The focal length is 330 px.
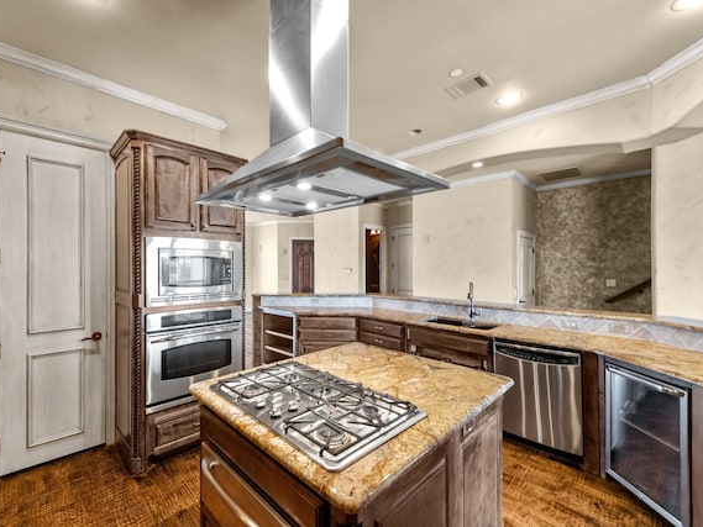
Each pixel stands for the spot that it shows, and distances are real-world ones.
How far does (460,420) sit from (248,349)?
194 inches

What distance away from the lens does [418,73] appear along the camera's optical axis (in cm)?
258

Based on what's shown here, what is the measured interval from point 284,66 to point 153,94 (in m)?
1.93

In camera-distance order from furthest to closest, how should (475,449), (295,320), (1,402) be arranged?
1. (295,320)
2. (1,402)
3. (475,449)

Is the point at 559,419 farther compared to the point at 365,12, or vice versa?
the point at 559,419

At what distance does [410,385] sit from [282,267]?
7.82 meters

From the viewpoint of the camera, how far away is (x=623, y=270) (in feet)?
16.5

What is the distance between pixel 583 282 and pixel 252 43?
18.3ft

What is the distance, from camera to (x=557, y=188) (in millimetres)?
5511

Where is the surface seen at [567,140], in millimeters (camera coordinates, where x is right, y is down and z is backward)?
(1955, -1124, -3092)

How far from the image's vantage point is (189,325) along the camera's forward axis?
2480 mm

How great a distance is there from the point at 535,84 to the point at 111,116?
3450mm

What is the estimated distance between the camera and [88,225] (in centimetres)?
250

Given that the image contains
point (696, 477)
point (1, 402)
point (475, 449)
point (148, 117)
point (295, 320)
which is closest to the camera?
point (475, 449)

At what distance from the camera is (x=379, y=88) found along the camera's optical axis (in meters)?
2.78

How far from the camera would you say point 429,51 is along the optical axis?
2307 mm

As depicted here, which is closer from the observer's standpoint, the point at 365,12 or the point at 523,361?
the point at 365,12

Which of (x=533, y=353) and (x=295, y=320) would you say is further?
(x=295, y=320)

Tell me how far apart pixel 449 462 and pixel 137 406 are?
6.97 feet

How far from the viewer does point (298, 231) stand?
9195 millimetres

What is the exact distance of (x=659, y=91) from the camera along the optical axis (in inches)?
103

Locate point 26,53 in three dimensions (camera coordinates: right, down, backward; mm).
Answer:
(-2218, -1432, -2164)

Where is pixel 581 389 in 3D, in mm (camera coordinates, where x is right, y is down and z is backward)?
(1625, 894, -2422)
